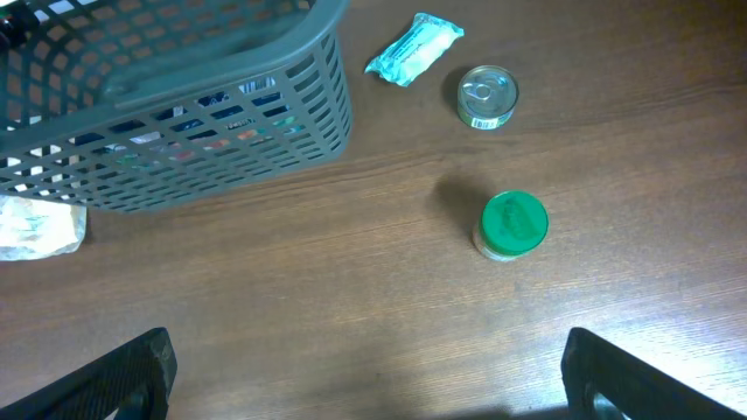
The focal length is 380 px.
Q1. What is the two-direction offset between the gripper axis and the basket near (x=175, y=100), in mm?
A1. left 129 mm and up 33 mm

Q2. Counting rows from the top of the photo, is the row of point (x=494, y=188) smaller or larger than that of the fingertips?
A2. smaller

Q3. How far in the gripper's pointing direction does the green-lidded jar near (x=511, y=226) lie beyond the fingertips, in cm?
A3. approx. 27.1 cm

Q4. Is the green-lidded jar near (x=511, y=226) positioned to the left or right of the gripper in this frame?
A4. right

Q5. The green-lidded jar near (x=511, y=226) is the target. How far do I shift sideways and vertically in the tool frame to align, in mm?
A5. right 142 mm and down 105 mm

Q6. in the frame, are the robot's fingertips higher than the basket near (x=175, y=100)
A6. no

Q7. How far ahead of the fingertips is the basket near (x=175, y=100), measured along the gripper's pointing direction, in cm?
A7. approx. 18.2 cm

